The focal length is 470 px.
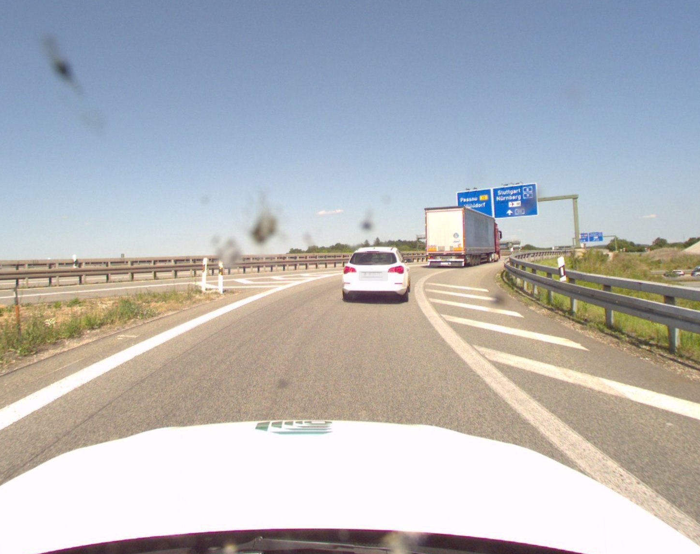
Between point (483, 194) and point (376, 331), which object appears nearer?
point (376, 331)

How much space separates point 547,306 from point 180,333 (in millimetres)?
9268

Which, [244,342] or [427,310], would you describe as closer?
[244,342]

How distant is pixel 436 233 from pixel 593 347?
2463 centimetres

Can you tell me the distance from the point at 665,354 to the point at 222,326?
700cm

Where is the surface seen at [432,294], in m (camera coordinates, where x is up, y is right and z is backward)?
(-0.50, 2.43, -15.06)

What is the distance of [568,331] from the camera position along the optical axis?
30.3 ft

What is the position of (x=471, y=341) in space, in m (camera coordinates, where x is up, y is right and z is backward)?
(-0.99, 1.86, -7.90)

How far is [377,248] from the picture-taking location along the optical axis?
12772 mm

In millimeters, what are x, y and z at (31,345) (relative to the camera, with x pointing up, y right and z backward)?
(-982, -4535, -6250)

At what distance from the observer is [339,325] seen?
9129mm

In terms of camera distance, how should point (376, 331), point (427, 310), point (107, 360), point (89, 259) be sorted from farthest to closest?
point (89, 259) > point (427, 310) > point (376, 331) > point (107, 360)

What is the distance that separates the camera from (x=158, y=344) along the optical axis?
6.90 meters

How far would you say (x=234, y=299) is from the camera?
42.5 ft

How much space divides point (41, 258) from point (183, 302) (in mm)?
10273

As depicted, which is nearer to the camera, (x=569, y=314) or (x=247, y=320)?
(x=247, y=320)

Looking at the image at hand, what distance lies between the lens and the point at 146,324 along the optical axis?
8560 millimetres

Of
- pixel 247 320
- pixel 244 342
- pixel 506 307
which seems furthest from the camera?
pixel 506 307

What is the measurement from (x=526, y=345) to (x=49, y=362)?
6832 millimetres

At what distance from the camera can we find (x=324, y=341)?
300 inches

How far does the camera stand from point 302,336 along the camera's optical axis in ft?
26.2

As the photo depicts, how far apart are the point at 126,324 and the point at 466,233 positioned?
87.1 feet

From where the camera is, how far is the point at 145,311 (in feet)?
31.8
